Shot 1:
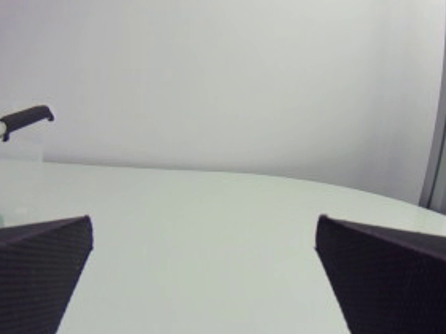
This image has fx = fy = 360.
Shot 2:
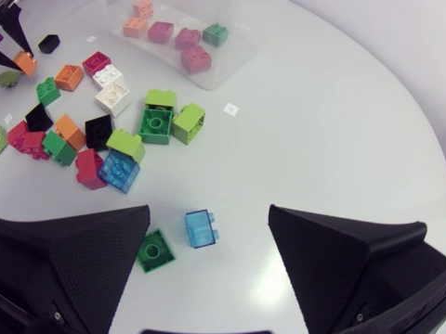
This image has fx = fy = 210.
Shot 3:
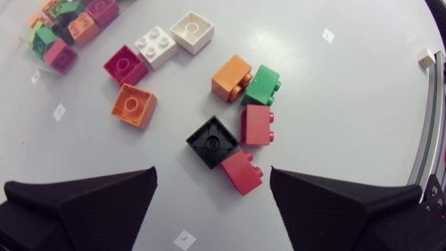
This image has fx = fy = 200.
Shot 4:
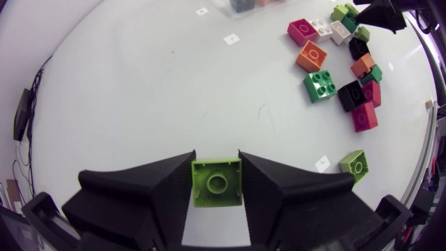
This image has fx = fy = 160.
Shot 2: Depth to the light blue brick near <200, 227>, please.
around 6.8 inches
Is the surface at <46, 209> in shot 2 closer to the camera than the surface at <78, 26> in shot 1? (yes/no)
yes
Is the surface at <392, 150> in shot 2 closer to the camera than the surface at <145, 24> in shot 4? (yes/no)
no
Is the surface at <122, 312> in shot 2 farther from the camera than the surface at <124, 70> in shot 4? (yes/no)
no
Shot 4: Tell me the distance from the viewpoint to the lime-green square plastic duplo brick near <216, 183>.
around 3.7 inches
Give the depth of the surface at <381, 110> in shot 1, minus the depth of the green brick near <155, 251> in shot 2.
26.3 inches
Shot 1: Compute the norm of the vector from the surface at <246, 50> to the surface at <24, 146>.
around 20.5 inches
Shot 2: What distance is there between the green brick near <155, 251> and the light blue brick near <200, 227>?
around 1.9 inches
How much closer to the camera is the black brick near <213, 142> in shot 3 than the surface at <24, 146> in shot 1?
9.0 inches
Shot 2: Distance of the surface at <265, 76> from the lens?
around 11.4 inches
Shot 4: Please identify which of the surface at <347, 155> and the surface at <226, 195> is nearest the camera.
the surface at <226, 195>
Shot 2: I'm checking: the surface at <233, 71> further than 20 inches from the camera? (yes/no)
no
